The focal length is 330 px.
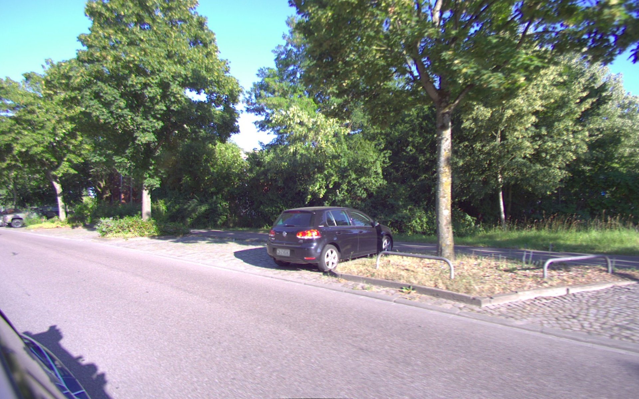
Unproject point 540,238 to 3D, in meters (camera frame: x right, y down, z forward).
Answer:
(7.73, 1.35, 11.37)

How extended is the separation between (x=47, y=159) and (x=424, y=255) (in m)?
27.5

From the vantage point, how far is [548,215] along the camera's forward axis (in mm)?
15563

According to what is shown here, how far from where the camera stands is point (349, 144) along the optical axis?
19.5m

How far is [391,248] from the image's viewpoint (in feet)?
31.3

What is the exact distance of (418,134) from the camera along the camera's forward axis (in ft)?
49.8

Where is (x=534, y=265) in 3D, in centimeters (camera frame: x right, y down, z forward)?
(447, 132, 674)

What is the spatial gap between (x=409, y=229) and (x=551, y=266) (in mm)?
7493

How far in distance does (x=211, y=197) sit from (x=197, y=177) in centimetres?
173

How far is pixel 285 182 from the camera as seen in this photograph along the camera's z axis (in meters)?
19.5

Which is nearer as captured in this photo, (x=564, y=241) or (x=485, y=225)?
(x=564, y=241)

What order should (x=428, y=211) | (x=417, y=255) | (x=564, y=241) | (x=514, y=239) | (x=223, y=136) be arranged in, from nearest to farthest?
(x=417, y=255), (x=564, y=241), (x=514, y=239), (x=428, y=211), (x=223, y=136)

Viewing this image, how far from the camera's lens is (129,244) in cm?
1533

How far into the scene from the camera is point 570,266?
6960 millimetres

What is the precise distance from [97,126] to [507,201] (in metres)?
21.6

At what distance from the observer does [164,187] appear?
2774 cm

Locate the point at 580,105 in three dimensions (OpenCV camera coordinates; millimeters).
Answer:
(9462, -3203, 11823)

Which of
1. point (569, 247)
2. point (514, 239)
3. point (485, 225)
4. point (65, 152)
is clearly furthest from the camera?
point (65, 152)

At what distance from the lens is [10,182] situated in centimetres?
4000

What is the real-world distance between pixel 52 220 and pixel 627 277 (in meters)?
34.3

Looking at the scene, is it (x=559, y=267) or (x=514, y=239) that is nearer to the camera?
(x=559, y=267)

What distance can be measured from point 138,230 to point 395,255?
13523mm

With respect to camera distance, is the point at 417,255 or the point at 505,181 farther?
the point at 505,181
